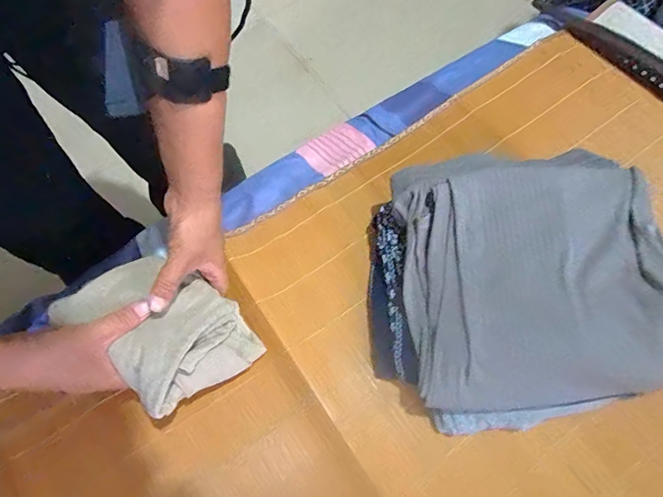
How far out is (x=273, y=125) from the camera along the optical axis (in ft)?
4.270

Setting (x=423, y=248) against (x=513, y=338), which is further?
(x=423, y=248)

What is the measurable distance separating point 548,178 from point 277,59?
1.067 metres

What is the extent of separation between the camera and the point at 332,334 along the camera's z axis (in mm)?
505

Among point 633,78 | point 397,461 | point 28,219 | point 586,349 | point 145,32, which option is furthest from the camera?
point 633,78

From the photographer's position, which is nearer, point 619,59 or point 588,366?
point 588,366

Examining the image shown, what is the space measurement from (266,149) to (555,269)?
3.403 feet

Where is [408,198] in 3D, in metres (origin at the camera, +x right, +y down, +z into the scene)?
(0.089, -0.059, 0.475)

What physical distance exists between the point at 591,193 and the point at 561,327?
15.0cm

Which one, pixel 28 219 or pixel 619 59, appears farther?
pixel 619 59

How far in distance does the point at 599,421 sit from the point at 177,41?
1.900 feet

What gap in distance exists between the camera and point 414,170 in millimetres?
503

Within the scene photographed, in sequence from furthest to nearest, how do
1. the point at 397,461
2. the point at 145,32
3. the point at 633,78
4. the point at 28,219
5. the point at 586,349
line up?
the point at 633,78 > the point at 28,219 > the point at 397,461 > the point at 586,349 > the point at 145,32

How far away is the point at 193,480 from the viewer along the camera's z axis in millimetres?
447

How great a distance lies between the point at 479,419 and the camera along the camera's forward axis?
443 millimetres

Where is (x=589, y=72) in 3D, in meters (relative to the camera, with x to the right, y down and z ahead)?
(0.421, -0.288, 0.668)

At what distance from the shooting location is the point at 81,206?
664 mm

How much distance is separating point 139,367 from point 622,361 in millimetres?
473

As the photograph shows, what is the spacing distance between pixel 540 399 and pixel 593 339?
0.261ft

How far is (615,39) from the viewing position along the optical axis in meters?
0.674

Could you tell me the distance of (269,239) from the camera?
55.4 cm

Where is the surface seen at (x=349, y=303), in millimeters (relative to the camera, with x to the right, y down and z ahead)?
(23, 71, 524)

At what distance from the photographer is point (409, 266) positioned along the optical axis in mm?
482
